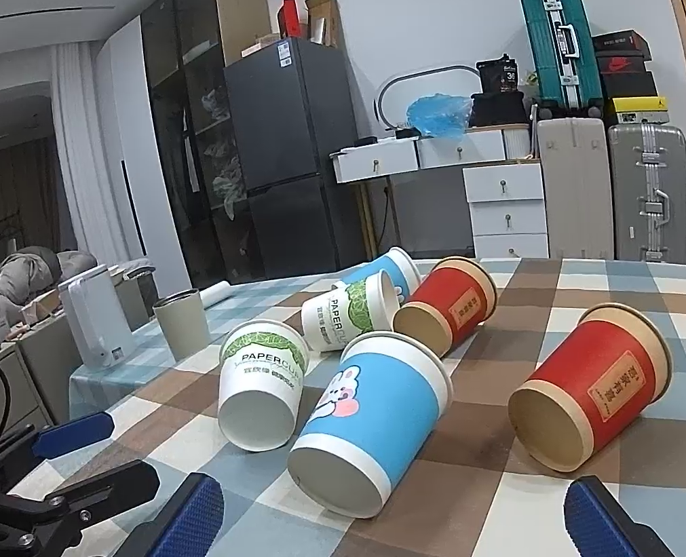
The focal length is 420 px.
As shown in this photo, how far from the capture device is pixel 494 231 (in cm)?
179.7

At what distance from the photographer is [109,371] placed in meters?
0.828

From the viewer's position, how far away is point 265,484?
0.231 metres

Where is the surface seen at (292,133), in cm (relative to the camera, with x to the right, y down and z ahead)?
(-27.5, -77.3, 211.1)

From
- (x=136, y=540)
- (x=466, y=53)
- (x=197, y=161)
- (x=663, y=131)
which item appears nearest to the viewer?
(x=136, y=540)

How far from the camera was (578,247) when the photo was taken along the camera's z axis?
1.614m

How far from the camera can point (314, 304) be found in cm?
39.4

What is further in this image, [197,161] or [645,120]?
[197,161]

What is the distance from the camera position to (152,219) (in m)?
2.959

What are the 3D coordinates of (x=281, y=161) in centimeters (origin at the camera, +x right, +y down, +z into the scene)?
(-34.1, -64.6, 219.6)

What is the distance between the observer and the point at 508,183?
1700mm

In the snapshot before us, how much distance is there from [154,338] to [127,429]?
2.297ft

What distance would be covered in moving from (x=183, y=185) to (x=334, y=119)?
120.0 cm

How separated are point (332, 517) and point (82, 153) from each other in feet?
11.713

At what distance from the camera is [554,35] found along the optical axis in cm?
142.1

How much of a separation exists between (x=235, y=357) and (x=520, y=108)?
5.942 feet

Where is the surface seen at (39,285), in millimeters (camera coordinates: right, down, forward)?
(-1368, -50, 1510)

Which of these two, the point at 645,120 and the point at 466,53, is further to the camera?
the point at 466,53

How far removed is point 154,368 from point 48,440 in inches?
23.71

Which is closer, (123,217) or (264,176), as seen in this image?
(264,176)

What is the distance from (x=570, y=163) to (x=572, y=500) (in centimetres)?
178.2

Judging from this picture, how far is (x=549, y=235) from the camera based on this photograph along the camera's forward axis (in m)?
1.671

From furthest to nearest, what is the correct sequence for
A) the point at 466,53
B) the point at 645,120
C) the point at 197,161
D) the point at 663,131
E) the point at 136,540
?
1. the point at 197,161
2. the point at 466,53
3. the point at 645,120
4. the point at 663,131
5. the point at 136,540
